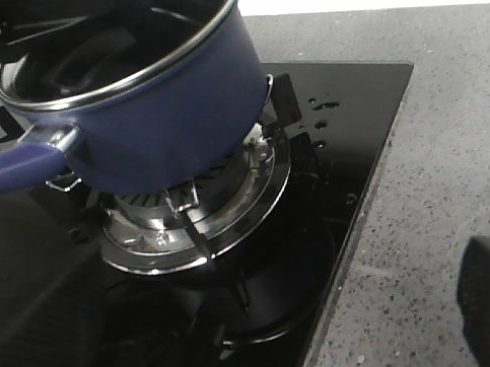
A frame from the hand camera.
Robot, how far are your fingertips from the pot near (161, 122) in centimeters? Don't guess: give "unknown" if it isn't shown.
17.7 cm
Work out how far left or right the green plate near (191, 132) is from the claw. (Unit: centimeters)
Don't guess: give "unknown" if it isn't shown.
unknown
